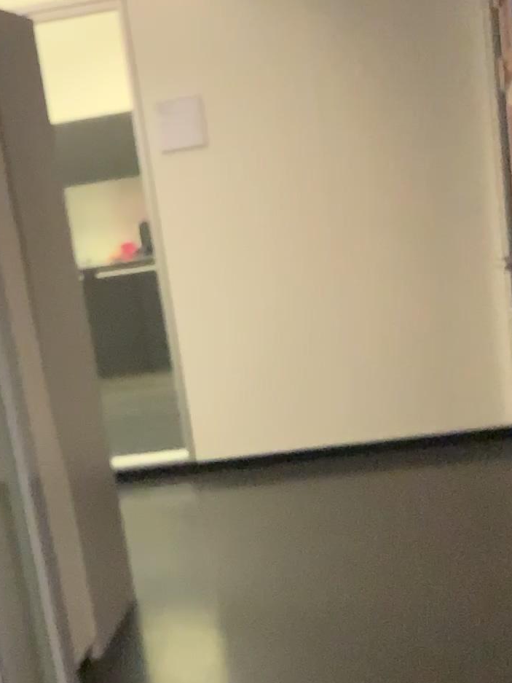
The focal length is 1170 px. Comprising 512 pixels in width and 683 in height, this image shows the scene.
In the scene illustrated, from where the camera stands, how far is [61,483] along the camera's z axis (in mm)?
3353

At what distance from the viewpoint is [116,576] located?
3.65 m

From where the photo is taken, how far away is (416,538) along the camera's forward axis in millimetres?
4160

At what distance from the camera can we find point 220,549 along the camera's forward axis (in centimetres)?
437

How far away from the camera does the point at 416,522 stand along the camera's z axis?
435 cm
